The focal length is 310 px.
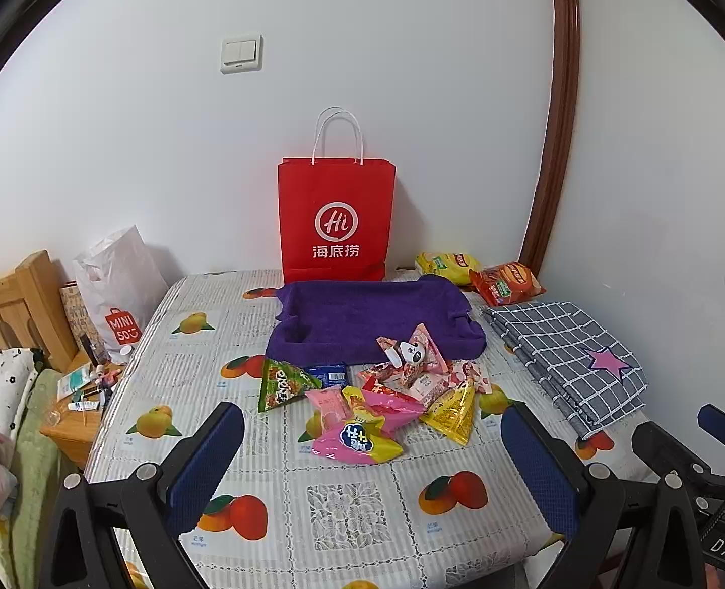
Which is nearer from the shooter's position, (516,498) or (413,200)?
(516,498)

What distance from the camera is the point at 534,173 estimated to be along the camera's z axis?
72.6 cm

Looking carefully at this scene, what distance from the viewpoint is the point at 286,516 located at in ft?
0.818

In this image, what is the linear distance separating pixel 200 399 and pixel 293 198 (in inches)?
15.24

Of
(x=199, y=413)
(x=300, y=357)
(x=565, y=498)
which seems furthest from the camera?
(x=300, y=357)

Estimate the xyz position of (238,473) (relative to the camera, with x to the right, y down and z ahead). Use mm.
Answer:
(-142, 197, 286)

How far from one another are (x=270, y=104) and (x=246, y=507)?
0.689 m

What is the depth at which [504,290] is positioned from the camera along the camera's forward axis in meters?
0.640

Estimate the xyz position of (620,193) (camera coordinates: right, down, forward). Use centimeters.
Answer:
(58.3, -24.7, 49.7)

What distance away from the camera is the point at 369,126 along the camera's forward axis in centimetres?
60.9

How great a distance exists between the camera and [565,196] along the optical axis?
691mm

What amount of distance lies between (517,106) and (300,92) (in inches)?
20.92

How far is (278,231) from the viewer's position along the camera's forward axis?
704 millimetres

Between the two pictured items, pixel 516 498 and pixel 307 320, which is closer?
pixel 516 498

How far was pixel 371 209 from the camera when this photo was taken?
59.9 cm

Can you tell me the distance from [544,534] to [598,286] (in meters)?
0.609

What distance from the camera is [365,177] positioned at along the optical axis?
56.2 centimetres

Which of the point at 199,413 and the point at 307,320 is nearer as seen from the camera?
the point at 199,413

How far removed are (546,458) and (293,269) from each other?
2.019ft

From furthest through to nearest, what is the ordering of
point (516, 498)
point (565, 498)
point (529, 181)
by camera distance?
point (529, 181)
point (516, 498)
point (565, 498)

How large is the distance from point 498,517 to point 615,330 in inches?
21.99

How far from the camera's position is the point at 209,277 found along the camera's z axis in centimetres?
69.3

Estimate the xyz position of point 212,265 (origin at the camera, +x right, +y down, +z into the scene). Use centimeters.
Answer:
(-37.5, -7.8, 71.1)
